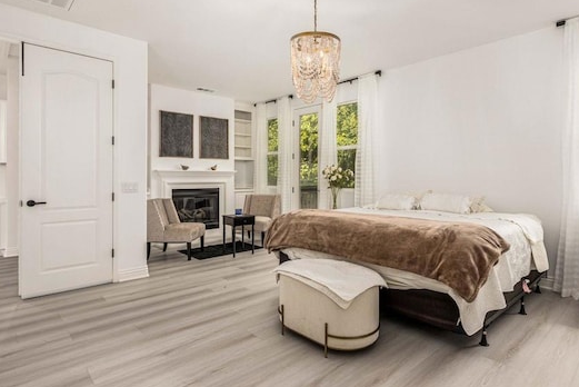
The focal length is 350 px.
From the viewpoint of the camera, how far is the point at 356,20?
12.1ft

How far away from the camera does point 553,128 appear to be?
364 cm

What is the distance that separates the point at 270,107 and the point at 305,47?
4767 millimetres

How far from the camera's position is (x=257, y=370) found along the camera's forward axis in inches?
85.8

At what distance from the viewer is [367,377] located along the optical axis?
2068 millimetres

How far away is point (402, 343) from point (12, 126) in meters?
5.68

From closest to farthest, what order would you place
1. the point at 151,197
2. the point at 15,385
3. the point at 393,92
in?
1. the point at 15,385
2. the point at 393,92
3. the point at 151,197

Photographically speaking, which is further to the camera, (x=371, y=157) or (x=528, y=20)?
(x=371, y=157)

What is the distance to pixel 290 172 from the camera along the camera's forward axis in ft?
22.9

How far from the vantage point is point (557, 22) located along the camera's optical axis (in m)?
3.56

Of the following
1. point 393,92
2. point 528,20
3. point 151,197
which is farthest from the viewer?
point 151,197

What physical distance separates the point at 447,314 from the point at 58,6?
4317 mm

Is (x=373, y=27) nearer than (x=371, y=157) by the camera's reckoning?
Yes

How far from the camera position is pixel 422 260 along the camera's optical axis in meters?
2.48

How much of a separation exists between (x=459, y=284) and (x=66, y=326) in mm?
3018

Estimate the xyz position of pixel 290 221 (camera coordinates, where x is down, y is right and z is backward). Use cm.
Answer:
(30, 2, -375)

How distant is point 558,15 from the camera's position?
342 cm

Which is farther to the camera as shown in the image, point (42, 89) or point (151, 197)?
point (151, 197)

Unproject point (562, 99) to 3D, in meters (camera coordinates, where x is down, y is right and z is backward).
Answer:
(-0.98, 2.85, -3.55)

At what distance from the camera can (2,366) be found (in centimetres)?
231

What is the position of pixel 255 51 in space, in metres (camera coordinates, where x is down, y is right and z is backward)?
(-1.82, -0.43, -4.66)

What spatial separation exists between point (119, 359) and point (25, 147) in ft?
8.08

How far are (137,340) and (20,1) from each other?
10.6 feet
